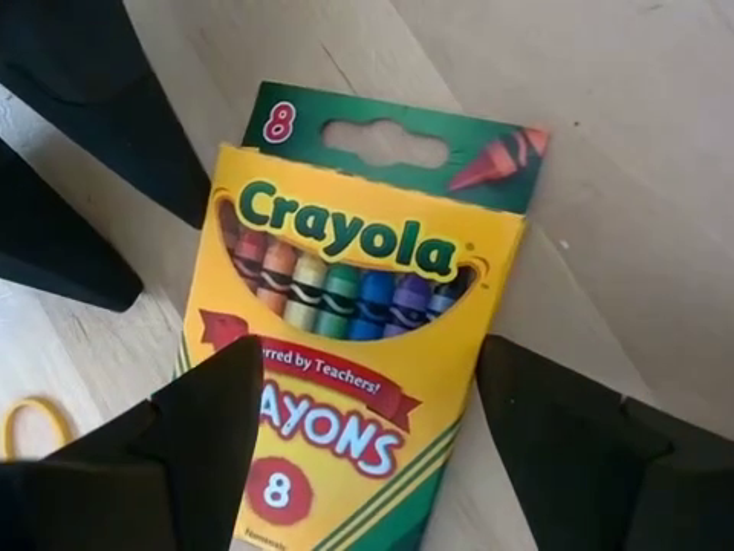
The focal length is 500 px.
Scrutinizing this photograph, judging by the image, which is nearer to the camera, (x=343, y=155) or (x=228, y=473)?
(x=228, y=473)

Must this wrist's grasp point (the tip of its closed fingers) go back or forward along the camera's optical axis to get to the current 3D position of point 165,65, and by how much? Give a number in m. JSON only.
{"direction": "forward", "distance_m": 0.025}

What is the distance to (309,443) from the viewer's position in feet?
0.385

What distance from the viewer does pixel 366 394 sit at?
0.112 m

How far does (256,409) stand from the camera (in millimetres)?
97

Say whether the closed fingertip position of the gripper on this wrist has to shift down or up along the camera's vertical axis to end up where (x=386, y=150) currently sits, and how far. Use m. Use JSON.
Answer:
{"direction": "up", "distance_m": 0.048}

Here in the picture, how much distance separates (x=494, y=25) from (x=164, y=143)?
77mm

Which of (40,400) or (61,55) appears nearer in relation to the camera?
(61,55)

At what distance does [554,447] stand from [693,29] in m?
0.084

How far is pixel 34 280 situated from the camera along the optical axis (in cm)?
12.6

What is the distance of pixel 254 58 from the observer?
0.127 meters

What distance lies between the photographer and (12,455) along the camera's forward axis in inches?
6.73

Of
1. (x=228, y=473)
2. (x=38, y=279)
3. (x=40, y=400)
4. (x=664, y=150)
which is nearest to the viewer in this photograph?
(x=228, y=473)

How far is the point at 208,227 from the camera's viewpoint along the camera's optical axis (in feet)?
0.394

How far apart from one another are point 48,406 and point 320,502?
0.109 m

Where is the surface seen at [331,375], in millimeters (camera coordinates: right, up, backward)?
(-8, -23, -113)

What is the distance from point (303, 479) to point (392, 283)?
0.053 m

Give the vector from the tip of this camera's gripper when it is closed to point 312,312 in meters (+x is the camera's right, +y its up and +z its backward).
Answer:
(-0.014, 0.009, -0.003)

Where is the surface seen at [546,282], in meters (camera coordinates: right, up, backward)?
(0.039, -0.001, -0.113)

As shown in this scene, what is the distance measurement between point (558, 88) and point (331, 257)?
6.0cm

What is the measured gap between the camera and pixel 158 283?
5.65 inches

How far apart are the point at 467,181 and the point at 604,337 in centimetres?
4.5

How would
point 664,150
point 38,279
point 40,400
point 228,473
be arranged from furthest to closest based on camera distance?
point 40,400 > point 38,279 > point 664,150 > point 228,473

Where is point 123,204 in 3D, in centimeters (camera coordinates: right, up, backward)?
(-7.3, 2.1, -14.4)

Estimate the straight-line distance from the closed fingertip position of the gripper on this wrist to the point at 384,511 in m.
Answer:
0.039

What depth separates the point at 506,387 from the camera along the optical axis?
0.094 meters
